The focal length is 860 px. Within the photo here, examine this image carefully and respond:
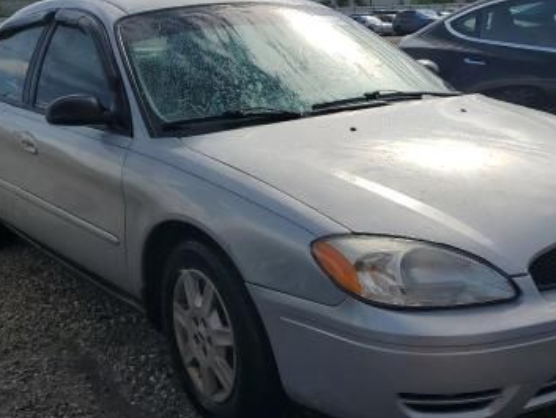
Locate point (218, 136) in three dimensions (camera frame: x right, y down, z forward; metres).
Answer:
(-0.22, -0.27, 3.20)

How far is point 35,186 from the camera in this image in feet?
13.7

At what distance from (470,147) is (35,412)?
1939 millimetres

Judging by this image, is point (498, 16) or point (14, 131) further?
point (498, 16)

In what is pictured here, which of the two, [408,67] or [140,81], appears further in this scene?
[408,67]

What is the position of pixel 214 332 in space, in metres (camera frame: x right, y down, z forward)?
(-0.21, 0.42, 2.95)

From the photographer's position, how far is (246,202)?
2.77m

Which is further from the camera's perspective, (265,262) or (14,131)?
(14,131)

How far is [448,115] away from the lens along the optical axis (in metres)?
3.53

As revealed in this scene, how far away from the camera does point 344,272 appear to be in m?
2.47

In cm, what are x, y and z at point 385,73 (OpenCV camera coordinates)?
(50, -63, 395)

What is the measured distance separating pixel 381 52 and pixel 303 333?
1993 mm

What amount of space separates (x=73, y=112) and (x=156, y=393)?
3.77 feet

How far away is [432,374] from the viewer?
7.76 ft

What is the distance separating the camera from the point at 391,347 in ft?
7.78

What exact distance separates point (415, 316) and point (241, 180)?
78cm

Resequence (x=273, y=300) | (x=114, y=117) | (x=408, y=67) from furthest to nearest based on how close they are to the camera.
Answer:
(x=408, y=67)
(x=114, y=117)
(x=273, y=300)

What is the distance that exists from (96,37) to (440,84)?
5.29ft

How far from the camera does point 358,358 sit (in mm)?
2436

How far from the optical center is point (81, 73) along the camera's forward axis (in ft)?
12.9

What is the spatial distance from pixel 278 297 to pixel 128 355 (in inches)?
54.8

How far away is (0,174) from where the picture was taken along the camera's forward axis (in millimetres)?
4620

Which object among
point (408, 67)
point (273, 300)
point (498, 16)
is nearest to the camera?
point (273, 300)
